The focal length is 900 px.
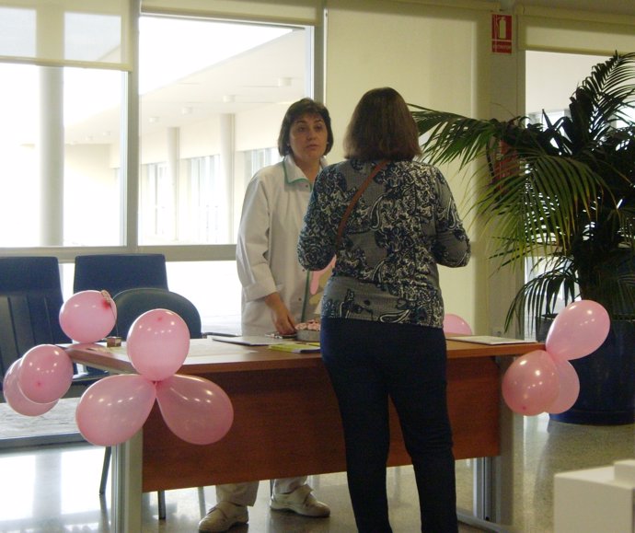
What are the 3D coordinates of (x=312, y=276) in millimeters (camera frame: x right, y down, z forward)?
(-17, 34, 3064)

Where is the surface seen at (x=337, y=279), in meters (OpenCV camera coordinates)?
(0.05, 0.03, 2.37)

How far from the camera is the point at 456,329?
336 centimetres

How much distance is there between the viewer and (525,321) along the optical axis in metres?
5.92

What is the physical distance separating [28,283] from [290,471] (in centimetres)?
201

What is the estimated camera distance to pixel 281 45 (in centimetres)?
557

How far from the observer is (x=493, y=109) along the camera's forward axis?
596 cm

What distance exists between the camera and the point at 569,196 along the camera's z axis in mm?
4367

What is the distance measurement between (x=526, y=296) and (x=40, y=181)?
2.80 metres

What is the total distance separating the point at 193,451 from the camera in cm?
258

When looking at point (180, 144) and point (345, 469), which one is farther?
point (180, 144)

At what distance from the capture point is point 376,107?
2.33 meters

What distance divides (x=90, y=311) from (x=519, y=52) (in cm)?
420

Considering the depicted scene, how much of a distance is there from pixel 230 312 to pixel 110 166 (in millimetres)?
1992

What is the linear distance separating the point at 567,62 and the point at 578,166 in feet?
6.78

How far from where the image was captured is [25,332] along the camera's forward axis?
4.13m

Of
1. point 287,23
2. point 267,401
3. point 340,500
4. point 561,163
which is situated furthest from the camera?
point 287,23

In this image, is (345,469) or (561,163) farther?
(561,163)

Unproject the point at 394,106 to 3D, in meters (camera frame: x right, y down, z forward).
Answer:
(0.20, -0.41, 2.33)

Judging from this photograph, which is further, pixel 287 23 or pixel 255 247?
pixel 287 23

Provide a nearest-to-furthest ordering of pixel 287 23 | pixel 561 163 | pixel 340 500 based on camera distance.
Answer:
pixel 340 500, pixel 561 163, pixel 287 23

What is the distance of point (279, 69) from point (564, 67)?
2110 mm

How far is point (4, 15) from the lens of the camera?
186 inches
